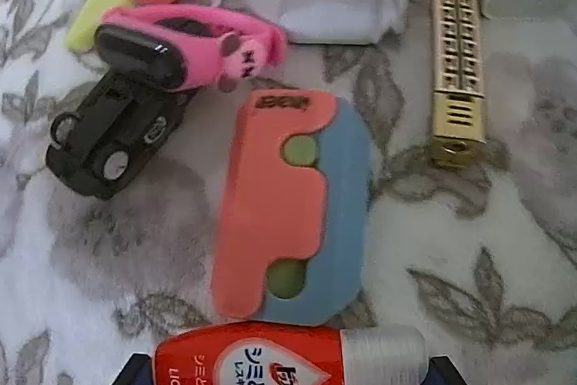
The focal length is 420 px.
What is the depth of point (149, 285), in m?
0.142
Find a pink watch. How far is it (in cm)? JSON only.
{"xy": [189, 44], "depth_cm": 11.6}
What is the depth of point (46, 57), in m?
0.179
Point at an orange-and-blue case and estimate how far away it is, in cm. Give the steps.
Position in the image: (291, 202)
Endpoints: (221, 200), (367, 215)
Apparent size = sqrt((367 - 221)^2 + (215 - 200)^2) = 147 px
Physical size: about 4.3 cm
Depth = focal length * physical size / apparent size = 420 * 4.3 / 147 = 12.3 cm
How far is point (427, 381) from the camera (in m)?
0.110
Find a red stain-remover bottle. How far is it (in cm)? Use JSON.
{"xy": [271, 373], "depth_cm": 10.6}
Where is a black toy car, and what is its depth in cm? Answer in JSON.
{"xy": [113, 136], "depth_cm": 12.9}
